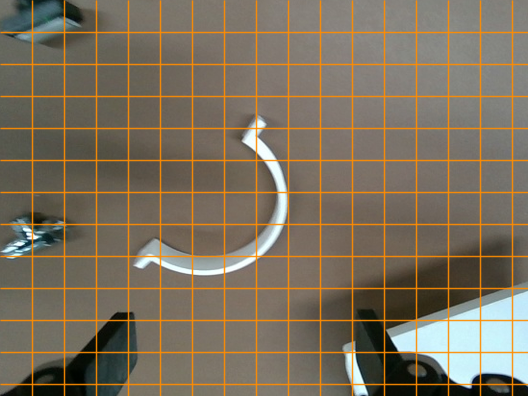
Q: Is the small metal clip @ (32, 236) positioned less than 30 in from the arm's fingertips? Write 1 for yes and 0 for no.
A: 1
